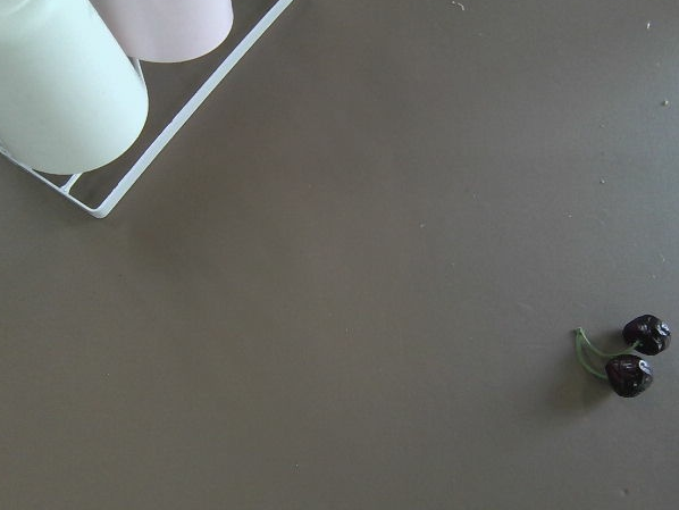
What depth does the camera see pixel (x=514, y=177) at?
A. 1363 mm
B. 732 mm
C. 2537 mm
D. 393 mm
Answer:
D
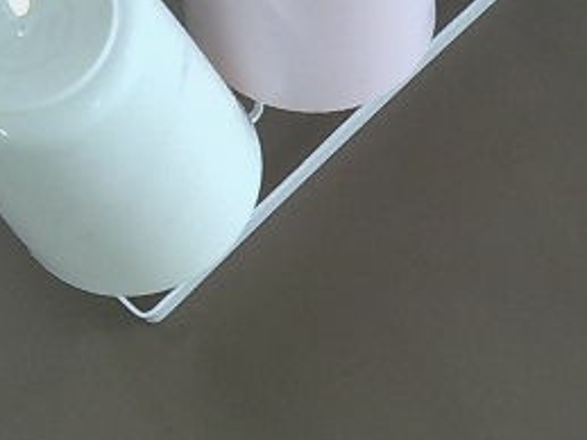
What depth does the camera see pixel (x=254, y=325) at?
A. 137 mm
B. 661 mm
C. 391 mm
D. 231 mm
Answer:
C
